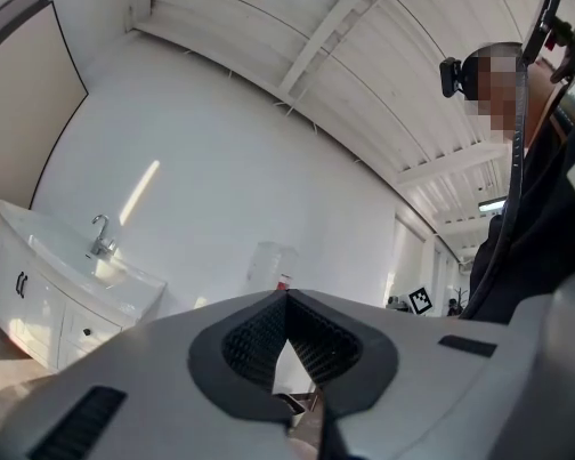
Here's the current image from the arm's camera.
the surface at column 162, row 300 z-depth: 101 cm
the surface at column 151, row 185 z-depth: 102 cm
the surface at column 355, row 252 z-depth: 186 cm
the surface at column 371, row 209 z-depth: 209 cm
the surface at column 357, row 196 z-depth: 199 cm
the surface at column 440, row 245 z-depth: 326 cm
